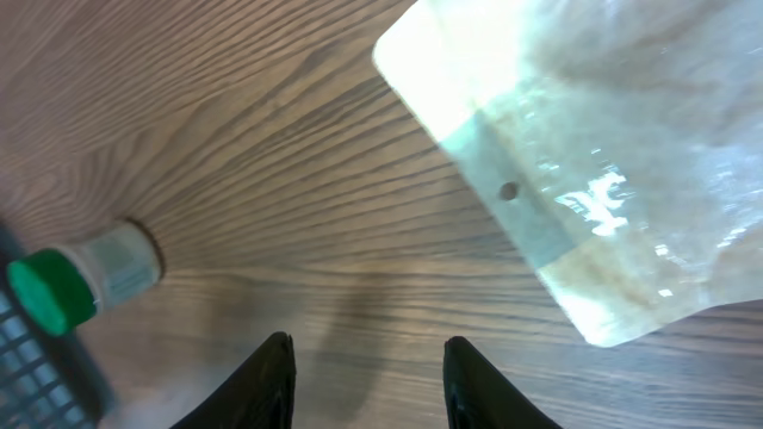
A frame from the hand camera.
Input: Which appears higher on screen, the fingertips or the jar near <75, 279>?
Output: the jar near <75, 279>
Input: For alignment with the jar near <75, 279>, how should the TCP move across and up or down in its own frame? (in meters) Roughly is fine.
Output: 0.23 left and 0.10 down
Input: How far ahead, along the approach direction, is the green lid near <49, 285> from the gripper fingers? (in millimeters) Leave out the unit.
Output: 158
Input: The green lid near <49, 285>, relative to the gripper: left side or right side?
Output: left
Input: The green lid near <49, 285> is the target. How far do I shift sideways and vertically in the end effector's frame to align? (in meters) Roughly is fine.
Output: 0.24 left and 0.09 down
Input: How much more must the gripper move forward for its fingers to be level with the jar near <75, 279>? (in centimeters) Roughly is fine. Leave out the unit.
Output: 17
